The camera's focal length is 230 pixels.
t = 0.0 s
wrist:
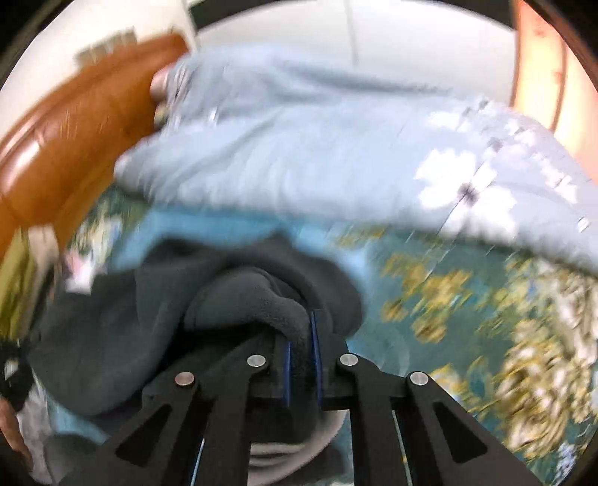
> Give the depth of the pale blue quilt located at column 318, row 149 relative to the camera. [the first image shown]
42.5 centimeters
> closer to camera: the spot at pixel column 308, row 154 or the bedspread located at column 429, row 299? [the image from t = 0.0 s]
the bedspread located at column 429, row 299
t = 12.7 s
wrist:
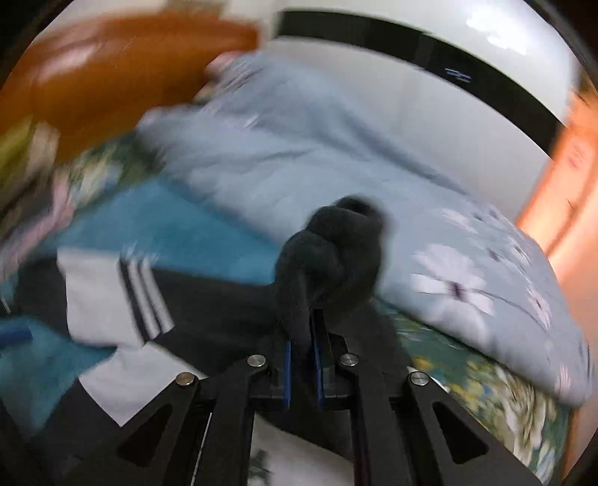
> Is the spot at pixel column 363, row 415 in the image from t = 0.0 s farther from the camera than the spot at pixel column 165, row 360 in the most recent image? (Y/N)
N
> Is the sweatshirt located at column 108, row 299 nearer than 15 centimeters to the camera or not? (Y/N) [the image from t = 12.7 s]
N
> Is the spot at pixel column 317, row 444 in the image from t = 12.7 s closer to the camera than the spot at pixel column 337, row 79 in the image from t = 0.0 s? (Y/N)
Y
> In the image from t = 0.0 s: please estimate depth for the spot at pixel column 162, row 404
5.0 centimeters
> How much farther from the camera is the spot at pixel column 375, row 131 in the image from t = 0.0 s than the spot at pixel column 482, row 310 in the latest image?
12.0 centimeters
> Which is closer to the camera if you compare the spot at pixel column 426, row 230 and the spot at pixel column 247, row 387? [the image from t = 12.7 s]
the spot at pixel column 247, row 387
